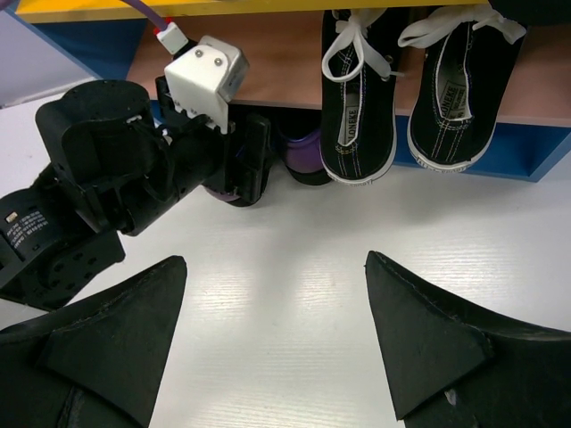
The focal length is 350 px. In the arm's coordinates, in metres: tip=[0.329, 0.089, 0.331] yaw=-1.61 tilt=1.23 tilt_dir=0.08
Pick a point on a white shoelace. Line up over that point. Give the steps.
White shoelace: pixel (421, 35)
Where the gripper would land: (366, 311)
Offset right in the picture ≈ 0.082 m
Offset up in the picture ≈ 0.166 m
Picture right, in the arm's axes = (cos(yaw), sin(yaw)) = (cos(-1.61), sin(-1.61)) = (-0.039, -0.999)
Picture up, in the arm's axes = (-sin(yaw), cos(yaw)) = (0.999, -0.039)
Move = offset right × picture right + offset up × picture up = 0.082 × (-0.039, -0.999) + 0.166 × (0.999, -0.039) = (0.163, -0.088) m
Goal = tip + move = (0.329, 0.089) + (0.163, -0.088) = (0.492, 0.001) m
Length of the move = √(0.163² + (-0.088)²) = 0.185 m
Lined up already (within 0.02 m)? 0.185 ≥ 0.02, so no
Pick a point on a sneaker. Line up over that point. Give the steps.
Sneaker: pixel (361, 49)
Where the gripper would land: (366, 311)
Offset right in the picture ≈ 0.041 m
Offset up in the picture ≈ 0.164 m
Picture right, in the arm's axes = (cos(yaw), sin(yaw)) = (cos(-1.61), sin(-1.61)) = (-0.039, -0.999)
Picture up, in the arm's axes = (-sin(yaw), cos(yaw)) = (0.999, -0.039)
Move = offset right × picture right + offset up × picture up = 0.041 × (-0.039, -0.999) + 0.164 × (0.999, -0.039) = (0.162, -0.047) m
Goal = tip + move = (0.329, 0.089) + (0.162, -0.047) = (0.491, 0.042) m
Length of the move = √(0.162² + (-0.047)²) = 0.169 m
Lined up already (within 0.02 m)? 0.169 ≥ 0.02, so no
